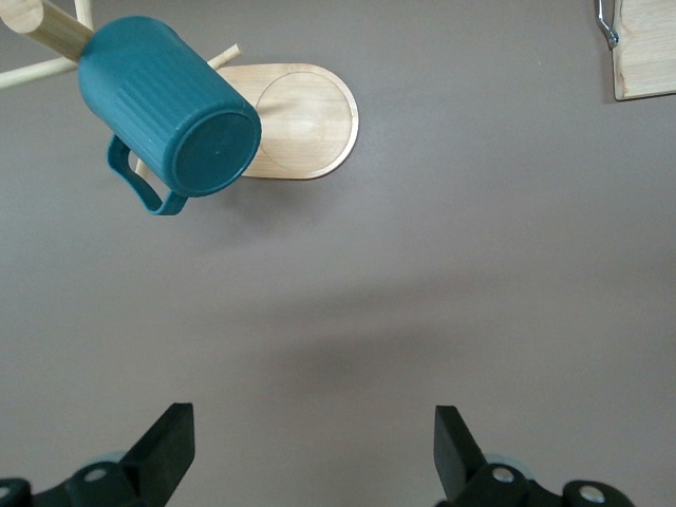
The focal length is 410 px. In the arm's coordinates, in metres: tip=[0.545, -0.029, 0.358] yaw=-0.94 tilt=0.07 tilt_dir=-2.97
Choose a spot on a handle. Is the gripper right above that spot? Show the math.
Handle: pixel (118, 152)
Spot straight below the gripper: (342, 264)
Error right in the picture: about -0.157 m
Error up in the picture: about 0.122 m
Picture right, in the arm's axes = (cos(yaw), sin(yaw)) = (cos(-0.94), sin(-0.94)) = (0.590, -0.808)
Picture up, in the arm's axes = (-sin(yaw), cos(yaw)) = (0.808, 0.590)
Move = error right * picture right + error up * picture up = -0.157 * (0.590, -0.808) + 0.122 * (0.808, 0.590) = (0.006, 0.199) m
Goal = tip + move = (0.545, -0.029) + (0.006, 0.199) = (0.551, 0.170) m
Length of the move = sqrt(0.006^2 + 0.199^2) = 0.199 m
Lined up (within 0.02 m)? 0.199 >= 0.02, so no
